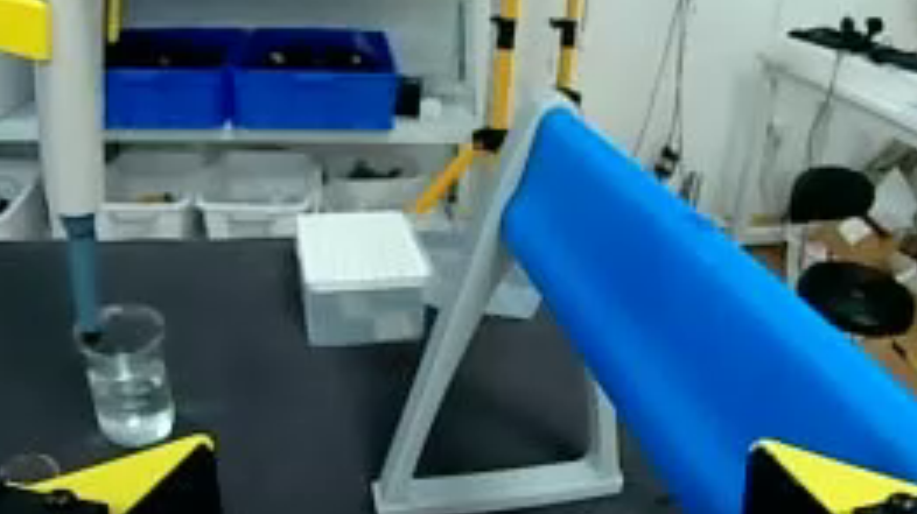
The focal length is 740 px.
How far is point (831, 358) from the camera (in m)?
0.165
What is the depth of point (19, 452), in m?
0.424
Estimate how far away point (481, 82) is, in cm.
232.5
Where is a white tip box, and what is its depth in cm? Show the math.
Pixel: (365, 270)
Opposite edges: (301, 282), (433, 273)
Apparent size = sqrt((433 - 301)^2 + (282 - 273)^2) = 132 px
True size ≈ 10.9 cm
Distance from the camera = focal length * true size / apparent size = 740 * 10.9 / 132 = 61.1 cm
